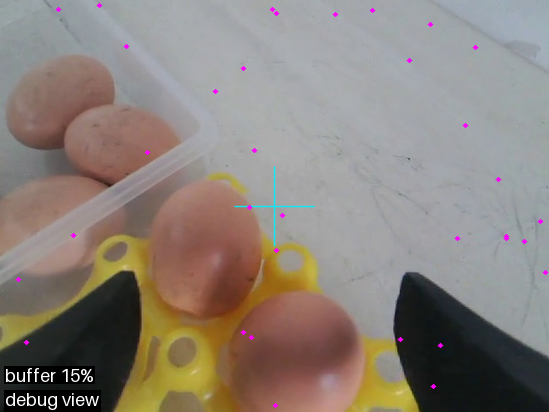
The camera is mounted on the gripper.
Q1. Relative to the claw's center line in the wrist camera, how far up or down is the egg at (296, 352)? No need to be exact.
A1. Go 14 mm down.

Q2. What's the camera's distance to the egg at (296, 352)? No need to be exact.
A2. Estimated at 121 mm.

